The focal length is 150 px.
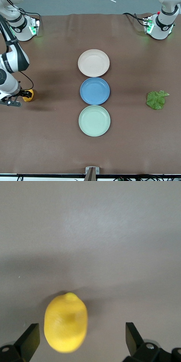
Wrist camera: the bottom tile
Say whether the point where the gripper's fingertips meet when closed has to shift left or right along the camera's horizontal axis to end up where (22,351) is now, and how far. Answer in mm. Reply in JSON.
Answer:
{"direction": "left", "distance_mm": 45}

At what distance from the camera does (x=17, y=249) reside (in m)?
0.219

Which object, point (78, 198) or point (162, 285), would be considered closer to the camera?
point (78, 198)

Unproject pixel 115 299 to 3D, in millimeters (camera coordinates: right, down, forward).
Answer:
(44, 50, 258)

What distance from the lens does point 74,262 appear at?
235mm

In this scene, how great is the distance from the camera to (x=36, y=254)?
0.735 feet

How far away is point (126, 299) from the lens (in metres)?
0.261

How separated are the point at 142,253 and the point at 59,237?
0.139 m

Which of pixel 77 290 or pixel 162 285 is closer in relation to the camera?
pixel 77 290

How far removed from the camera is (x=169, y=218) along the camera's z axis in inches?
9.52

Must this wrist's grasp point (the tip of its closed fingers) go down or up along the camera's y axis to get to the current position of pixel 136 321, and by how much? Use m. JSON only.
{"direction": "down", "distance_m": 0.034}

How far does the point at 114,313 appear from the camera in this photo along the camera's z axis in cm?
26.3

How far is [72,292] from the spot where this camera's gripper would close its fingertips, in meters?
0.087

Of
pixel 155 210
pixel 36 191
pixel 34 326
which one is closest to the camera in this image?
pixel 34 326

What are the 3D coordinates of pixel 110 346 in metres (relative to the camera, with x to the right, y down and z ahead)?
(0.039, 0.143, 0.276)

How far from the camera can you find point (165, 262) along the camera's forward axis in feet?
0.842

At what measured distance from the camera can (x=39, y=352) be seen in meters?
0.258

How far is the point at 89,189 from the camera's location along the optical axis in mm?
216

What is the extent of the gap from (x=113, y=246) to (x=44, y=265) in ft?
0.377

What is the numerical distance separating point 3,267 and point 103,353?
0.769 ft

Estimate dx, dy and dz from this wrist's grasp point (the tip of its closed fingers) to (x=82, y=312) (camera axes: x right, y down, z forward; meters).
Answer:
(-0.004, 0.000, 0.050)

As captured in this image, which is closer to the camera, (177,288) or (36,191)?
(36,191)

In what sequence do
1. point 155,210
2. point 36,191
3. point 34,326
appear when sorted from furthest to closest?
point 155,210
point 36,191
point 34,326

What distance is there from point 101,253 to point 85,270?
0.124 feet

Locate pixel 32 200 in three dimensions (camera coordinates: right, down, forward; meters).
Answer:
(-0.083, -0.101, 0.208)

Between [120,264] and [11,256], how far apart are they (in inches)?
6.75

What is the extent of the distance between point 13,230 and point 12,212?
0.084ft
